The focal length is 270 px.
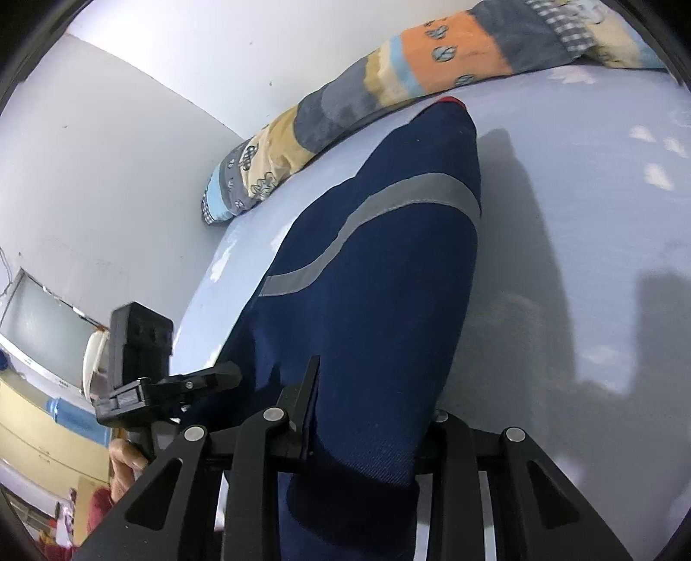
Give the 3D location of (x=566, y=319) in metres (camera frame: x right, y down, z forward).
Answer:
(0.117, 0.014, 0.110)

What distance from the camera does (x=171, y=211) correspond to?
2.714ft

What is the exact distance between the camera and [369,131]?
1.541ft

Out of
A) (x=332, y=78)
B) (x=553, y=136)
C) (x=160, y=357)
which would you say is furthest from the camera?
(x=332, y=78)

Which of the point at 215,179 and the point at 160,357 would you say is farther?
the point at 215,179

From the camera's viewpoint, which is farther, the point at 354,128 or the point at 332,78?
the point at 332,78

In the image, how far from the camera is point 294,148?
56.6 cm

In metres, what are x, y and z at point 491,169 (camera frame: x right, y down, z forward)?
(0.133, -0.119, 0.209)

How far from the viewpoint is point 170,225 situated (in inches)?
32.43

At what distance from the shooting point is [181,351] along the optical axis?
0.588m

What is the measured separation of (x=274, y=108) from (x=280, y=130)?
0.554m

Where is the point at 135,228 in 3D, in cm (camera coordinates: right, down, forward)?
(-78.5, -23.7, 71.1)

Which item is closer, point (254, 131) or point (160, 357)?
point (160, 357)

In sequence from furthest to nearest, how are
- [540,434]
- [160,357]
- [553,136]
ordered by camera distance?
1. [160,357]
2. [553,136]
3. [540,434]

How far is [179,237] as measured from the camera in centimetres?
85.0

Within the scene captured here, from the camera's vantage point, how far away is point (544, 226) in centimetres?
14.6

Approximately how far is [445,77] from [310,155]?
367 millimetres

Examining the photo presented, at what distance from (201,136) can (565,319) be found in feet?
4.498

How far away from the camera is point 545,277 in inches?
5.15

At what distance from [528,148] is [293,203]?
1.458 feet

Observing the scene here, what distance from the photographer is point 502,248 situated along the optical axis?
0.540 feet

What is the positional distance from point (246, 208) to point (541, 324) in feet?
2.826

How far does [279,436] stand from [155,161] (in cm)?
119.7
